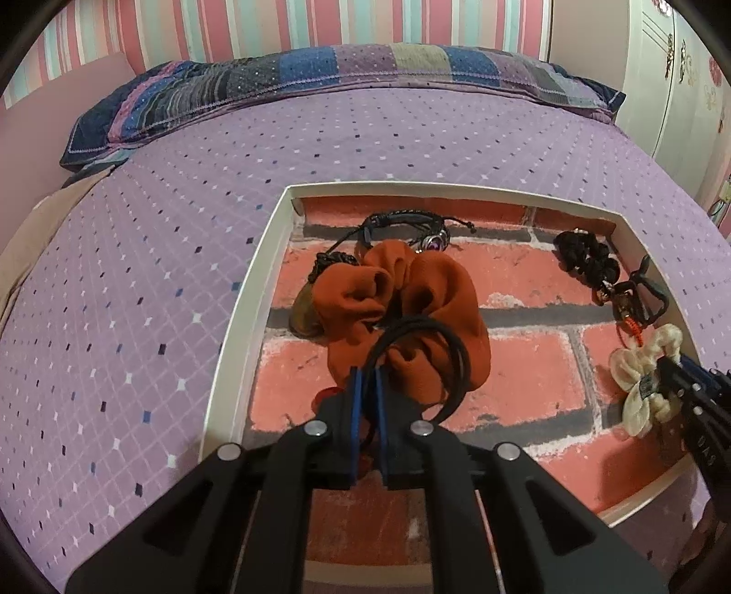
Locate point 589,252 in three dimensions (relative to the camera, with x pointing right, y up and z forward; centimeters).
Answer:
(19.1, 4.1, 18.3)

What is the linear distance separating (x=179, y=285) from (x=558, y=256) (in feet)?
1.059

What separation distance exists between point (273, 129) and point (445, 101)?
39.7cm

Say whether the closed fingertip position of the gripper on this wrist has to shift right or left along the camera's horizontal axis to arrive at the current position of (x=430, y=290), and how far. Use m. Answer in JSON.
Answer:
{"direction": "right", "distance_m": 0.027}

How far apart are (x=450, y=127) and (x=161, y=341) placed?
0.476 metres

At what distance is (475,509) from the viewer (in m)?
0.043

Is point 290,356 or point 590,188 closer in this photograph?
point 290,356

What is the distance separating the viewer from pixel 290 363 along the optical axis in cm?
15.3

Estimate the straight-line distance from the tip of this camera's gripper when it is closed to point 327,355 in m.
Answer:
0.028

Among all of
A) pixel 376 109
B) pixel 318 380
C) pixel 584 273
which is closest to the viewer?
pixel 318 380

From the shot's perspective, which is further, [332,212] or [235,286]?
[332,212]

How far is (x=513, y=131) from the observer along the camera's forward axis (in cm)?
39.6

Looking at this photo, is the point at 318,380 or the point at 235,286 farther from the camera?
the point at 235,286

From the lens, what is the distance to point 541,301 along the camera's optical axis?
0.172 meters

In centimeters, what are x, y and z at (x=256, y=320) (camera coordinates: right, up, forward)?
(-6.4, -1.2, 15.5)

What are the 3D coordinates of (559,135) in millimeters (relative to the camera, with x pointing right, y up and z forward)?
(423, 360, 426)

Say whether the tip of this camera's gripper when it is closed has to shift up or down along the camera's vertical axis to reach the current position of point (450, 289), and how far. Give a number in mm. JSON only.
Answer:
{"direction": "up", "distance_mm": 39}

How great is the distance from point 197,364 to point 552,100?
3.800ft

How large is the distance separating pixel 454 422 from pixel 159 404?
17.9cm

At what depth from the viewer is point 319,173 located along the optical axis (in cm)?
28.5

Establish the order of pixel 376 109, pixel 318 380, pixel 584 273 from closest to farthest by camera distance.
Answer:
pixel 318 380 < pixel 584 273 < pixel 376 109

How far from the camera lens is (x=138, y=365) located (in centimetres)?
15.3

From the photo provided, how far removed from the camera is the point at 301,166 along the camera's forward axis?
30.2 cm

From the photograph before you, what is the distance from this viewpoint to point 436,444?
2.56 inches

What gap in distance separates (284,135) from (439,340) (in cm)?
42.2

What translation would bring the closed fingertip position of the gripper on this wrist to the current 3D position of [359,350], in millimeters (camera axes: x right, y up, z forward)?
(-3, 10, 5)

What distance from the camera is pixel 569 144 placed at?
393 mm
